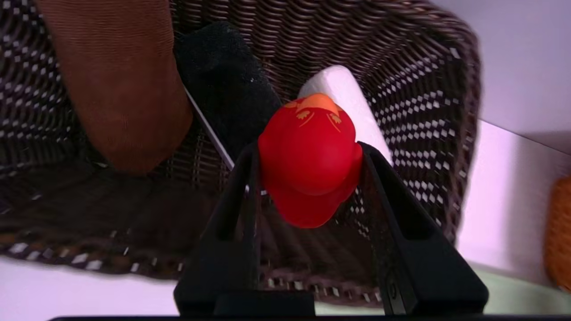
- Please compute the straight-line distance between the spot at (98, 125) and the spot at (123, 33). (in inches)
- 2in
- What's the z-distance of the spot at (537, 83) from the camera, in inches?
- 9in or so.
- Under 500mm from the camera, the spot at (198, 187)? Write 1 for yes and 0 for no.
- 1
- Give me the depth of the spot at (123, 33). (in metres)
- I'd estimate 0.13m.
